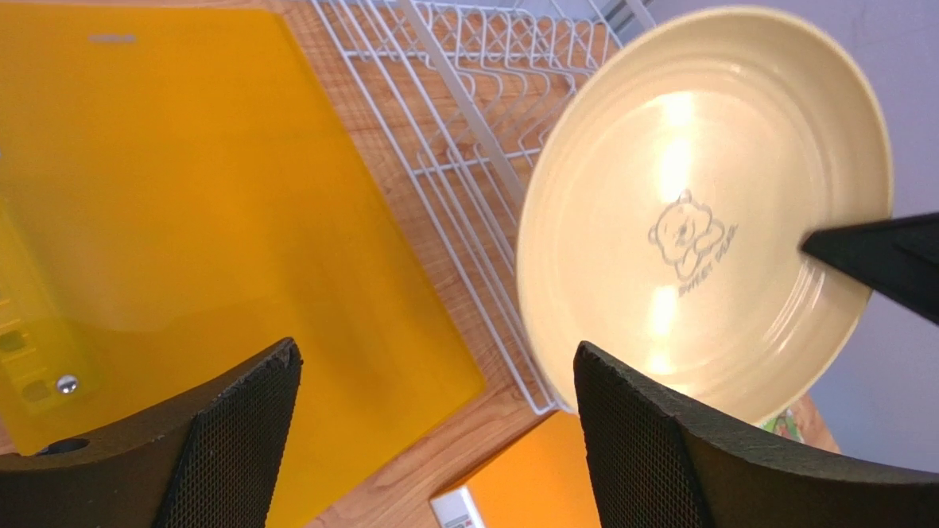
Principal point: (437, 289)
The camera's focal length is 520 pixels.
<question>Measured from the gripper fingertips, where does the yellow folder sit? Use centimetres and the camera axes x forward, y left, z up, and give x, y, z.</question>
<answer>12.7, 14.8, 6.6</answer>
